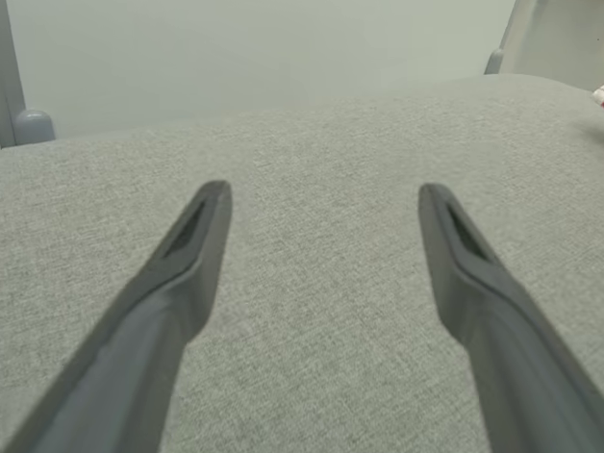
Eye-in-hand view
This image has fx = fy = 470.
**Question:** Which of the two, the spot at pixel (321, 136) or the spot at pixel (79, 129), is further from the camera?
**Answer:** the spot at pixel (79, 129)

**Question:** is the spot at pixel (211, 256) nearer to camera compared to the spot at pixel (431, 135)
Yes or no?
**Answer:** yes

**Question:** Which one is closer up, the spot at pixel (354, 272) or the spot at pixel (62, 150)?
**Answer:** the spot at pixel (354, 272)

